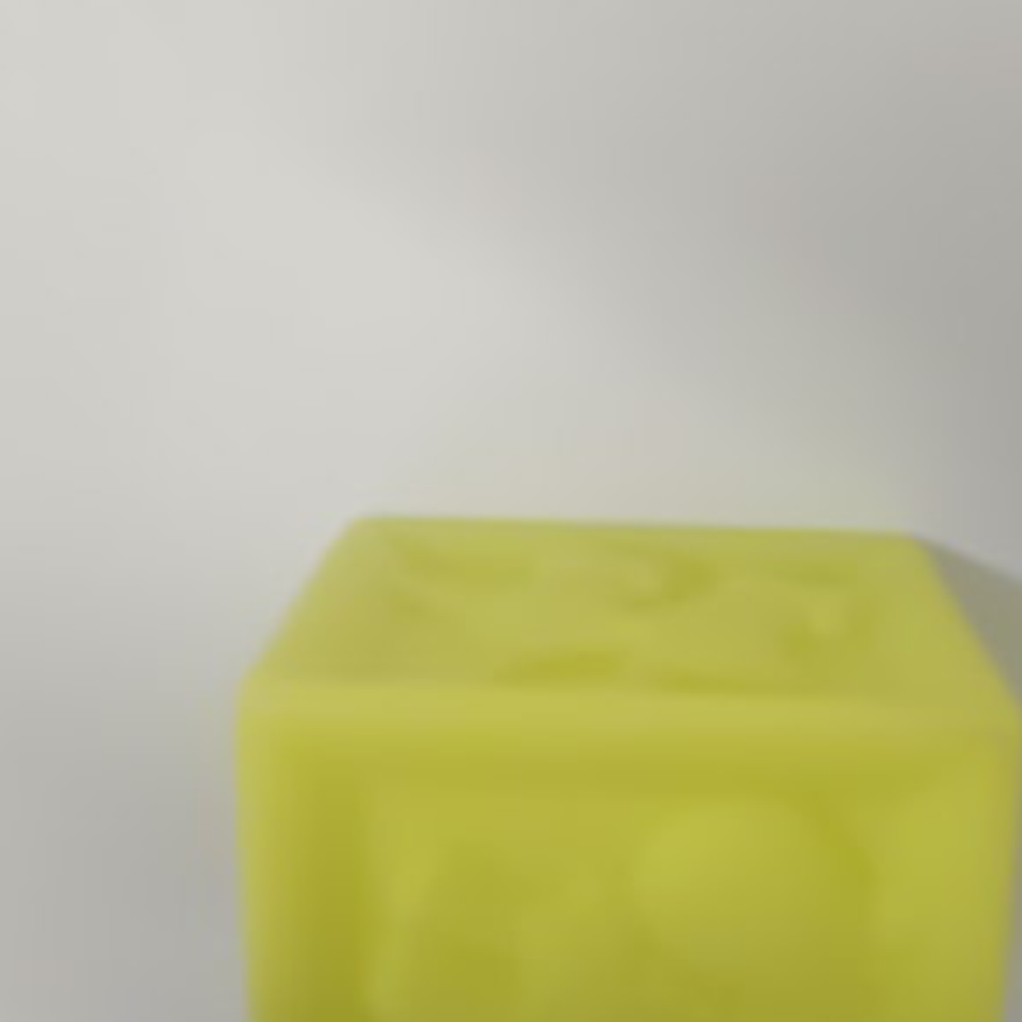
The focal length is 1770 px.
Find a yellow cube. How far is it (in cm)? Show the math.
Position in the image: (628, 817)
Edges: (253, 945), (1002, 958)
Size in the image = sqrt((1002 - 253)**2 + (958 - 945)**2) = 749 px
True size ~ 5.2 cm
Distance from the camera = focal length * true size / size in the image = 1770 * 5.2 / 749 = 12.3 cm
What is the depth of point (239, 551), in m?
0.166
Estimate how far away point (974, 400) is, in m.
0.163
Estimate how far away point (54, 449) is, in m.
0.163
